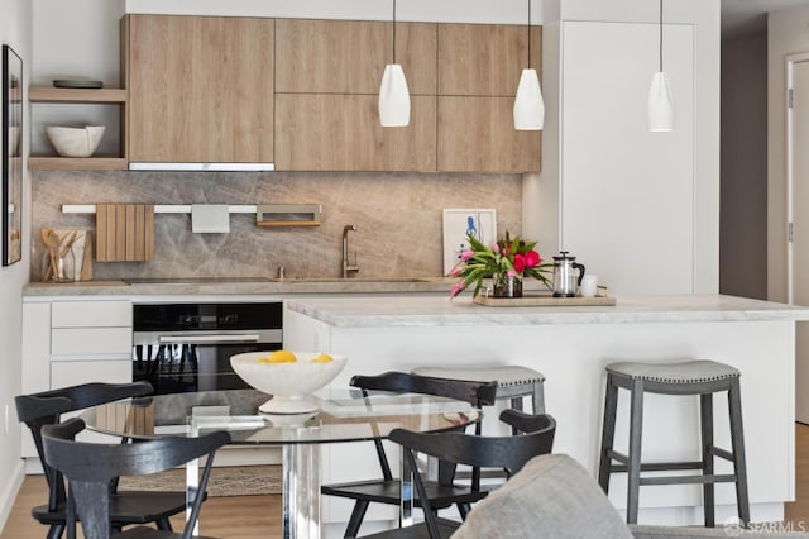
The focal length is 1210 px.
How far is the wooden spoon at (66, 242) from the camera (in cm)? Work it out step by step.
Opposite edges: (75, 230), (58, 255)
Physical size across the view ≈ 16.6 cm
Size in the image = √((75 - 58)² + (255 - 230)²) = 30 px
Depth = focal length · physical size / size in the image = 1210 · 16.6 / 30 = 669.5 cm
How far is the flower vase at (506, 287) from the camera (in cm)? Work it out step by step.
Opposite edges: (493, 287), (522, 287)
Physical size across the view ≈ 11.9 cm
Size in the image = 522 - 493 = 29 px
Depth = focal length · physical size / size in the image = 1210 · 11.9 / 29 = 496.5 cm
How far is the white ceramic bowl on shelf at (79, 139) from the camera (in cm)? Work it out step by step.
Opposite edges: (45, 131), (104, 131)
Physical size across the view ≈ 31.2 cm
Size in the image = 104 - 45 = 59 px
Depth = focal length · physical size / size in the image = 1210 · 31.2 / 59 = 639.9 cm
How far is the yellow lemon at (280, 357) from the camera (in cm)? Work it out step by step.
Opposite edges: (260, 359), (297, 358)
Physical size across the view ≈ 10.1 cm
Size in the image = √((297 - 260)² + (359 - 358)²) = 37 px
Depth = focal length · physical size / size in the image = 1210 · 10.1 / 37 = 330.3 cm
